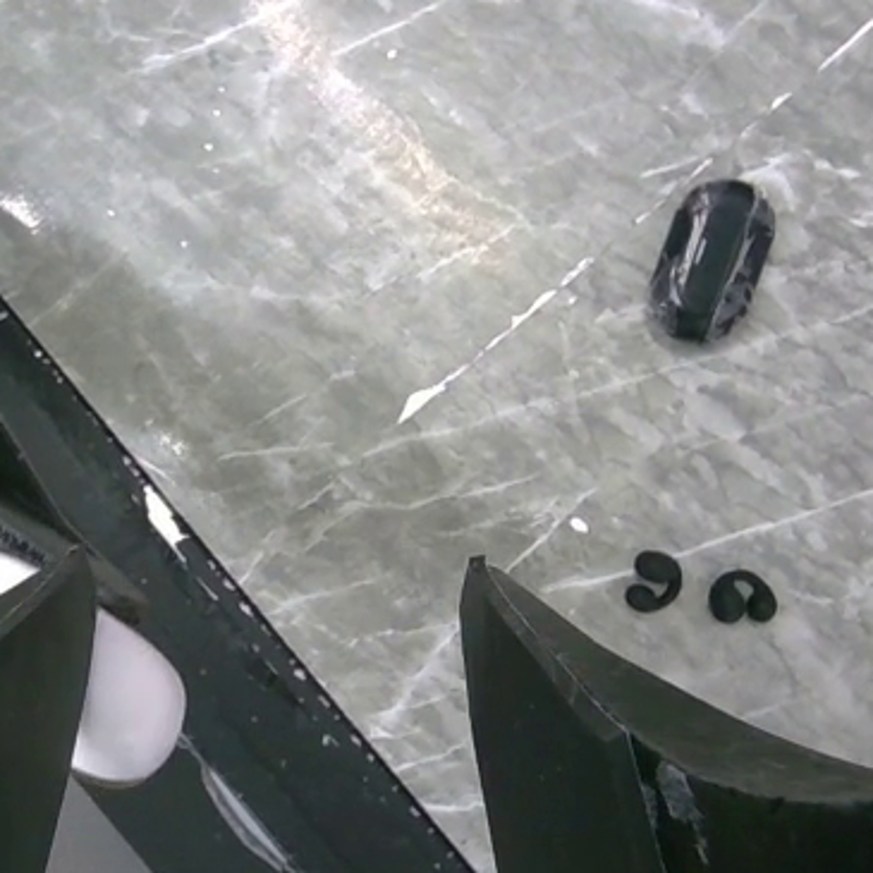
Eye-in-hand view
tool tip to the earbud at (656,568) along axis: 14.2cm
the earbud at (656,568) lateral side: Right
